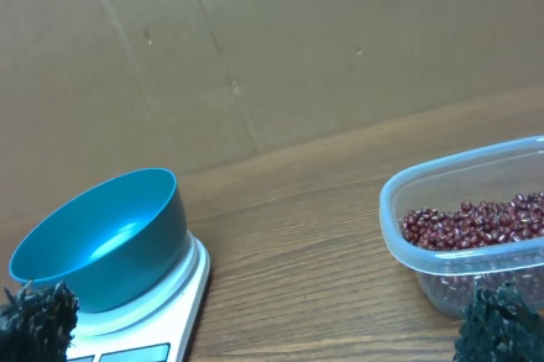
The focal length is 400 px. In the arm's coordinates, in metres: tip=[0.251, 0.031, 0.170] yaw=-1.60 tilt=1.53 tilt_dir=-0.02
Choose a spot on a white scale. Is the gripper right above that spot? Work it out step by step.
White scale: at (130, 344)
Spot straight below the gripper: below the picture
Error right in the picture ≈ -0.185 m
Error up in the picture ≈ 0.162 m
Picture right, in the arm's axes = (cos(yaw), sin(yaw)) = (cos(-1.60), sin(-1.60)) = (-0.029, -1.000)
Picture up, in the arm's axes = (-sin(yaw), cos(yaw)) = (1.000, -0.029)
Move = error right * picture right + error up * picture up = -0.185 * (-0.029, -1.000) + 0.162 * (1.000, -0.029) = (0.167, 0.180) m
Target = tip + move = (0.251, 0.031) + (0.167, 0.180) = (0.418, 0.211) m
Distance to move = sqrt(0.167^2 + 0.180^2) = 0.246 m
Lined up (within 0.02 m)? 0.246 >= 0.02, so no
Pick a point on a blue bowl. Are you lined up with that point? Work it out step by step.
Blue bowl: at (124, 220)
Spot straight below the gripper: below the picture
Error right in the picture ≈ -0.228 m
Error up in the picture ≈ 0.311 m
Picture right, in the arm's axes = (cos(yaw), sin(yaw)) = (cos(-1.60), sin(-1.60)) = (-0.029, -1.000)
Picture up, in the arm's axes = (-sin(yaw), cos(yaw)) = (1.000, -0.029)
Move = error right * picture right + error up * picture up = -0.228 * (-0.029, -1.000) + 0.311 * (1.000, -0.029) = (0.318, 0.219) m
Target = tip + move = (0.251, 0.031) + (0.318, 0.219) = (0.569, 0.250) m
Distance to move = sqrt(0.318^2 + 0.219^2) = 0.386 m
Lined up (within 0.02 m)? 0.386 >= 0.02, so no
